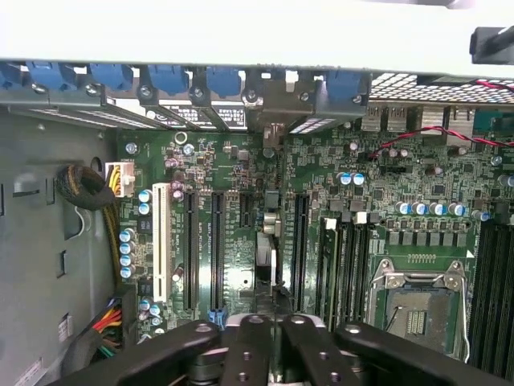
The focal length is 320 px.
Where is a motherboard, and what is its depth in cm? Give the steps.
Position in the image: (348, 227)
Opposite edges: (120, 211), (479, 238)
Span in the image = sqrt((479 - 120)**2 + (238 - 211)**2) = 360 px
Physical span ~ 27.4 cm
Depth = focal length * physical span / span in the image = 320 * 27.4 / 360 = 24.4 cm
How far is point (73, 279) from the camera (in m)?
0.191
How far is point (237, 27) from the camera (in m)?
0.077
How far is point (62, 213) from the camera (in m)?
0.178
